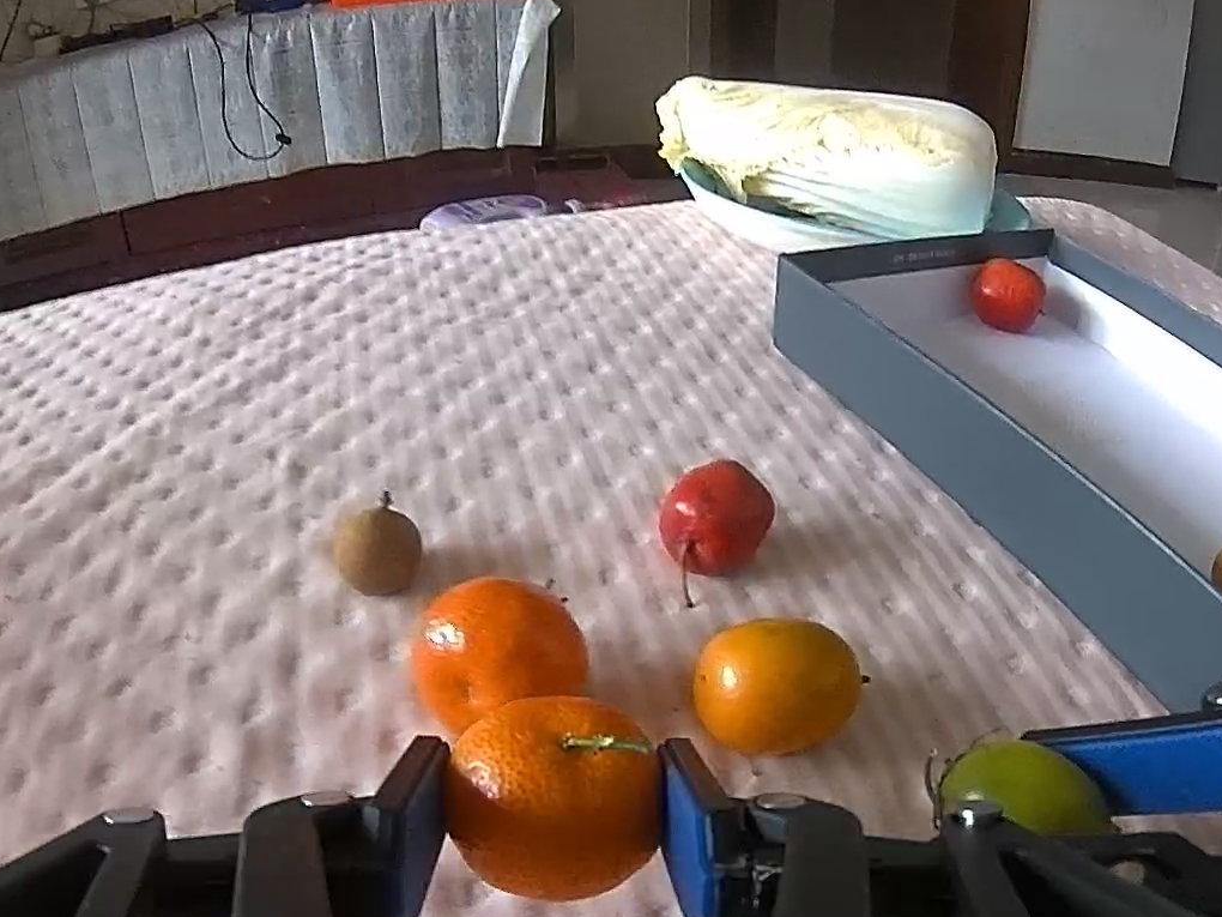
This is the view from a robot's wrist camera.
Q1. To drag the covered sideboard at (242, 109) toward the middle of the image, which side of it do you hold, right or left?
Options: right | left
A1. right

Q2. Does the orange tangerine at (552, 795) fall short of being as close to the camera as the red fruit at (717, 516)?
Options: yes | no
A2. no

